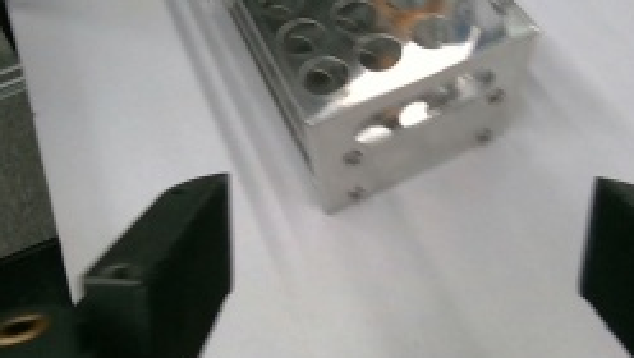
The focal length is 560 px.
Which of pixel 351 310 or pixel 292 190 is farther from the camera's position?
pixel 292 190

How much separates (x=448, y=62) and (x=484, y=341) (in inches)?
4.55

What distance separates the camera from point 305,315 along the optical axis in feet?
0.797

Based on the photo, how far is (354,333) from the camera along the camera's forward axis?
0.237 metres

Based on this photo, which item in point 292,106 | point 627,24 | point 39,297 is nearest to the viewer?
point 292,106

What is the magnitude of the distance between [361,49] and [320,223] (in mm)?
87

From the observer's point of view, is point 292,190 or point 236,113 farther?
point 236,113

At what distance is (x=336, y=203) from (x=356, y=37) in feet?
0.260

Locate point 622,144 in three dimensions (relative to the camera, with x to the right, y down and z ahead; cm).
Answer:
(15.1, -1.7, 26.5)

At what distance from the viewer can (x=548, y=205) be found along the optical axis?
254 millimetres

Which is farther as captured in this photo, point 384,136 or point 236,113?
point 236,113

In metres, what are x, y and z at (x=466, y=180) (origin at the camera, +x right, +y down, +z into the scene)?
(0.073, 0.001, 0.266)

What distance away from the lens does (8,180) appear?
1140mm

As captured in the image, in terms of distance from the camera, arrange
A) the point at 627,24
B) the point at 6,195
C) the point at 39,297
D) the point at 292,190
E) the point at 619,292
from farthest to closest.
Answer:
1. the point at 6,195
2. the point at 39,297
3. the point at 627,24
4. the point at 292,190
5. the point at 619,292

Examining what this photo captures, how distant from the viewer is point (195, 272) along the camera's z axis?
0.089 m

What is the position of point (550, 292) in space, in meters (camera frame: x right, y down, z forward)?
(0.101, 0.049, 0.234)

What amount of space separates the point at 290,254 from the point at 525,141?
0.423ft

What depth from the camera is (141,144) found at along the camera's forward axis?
0.981 feet

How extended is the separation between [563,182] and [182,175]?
18.8 centimetres

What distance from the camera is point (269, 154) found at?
287 millimetres

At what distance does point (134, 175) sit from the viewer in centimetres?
29.0

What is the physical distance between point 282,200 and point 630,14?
0.737 ft

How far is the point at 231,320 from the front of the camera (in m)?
0.246
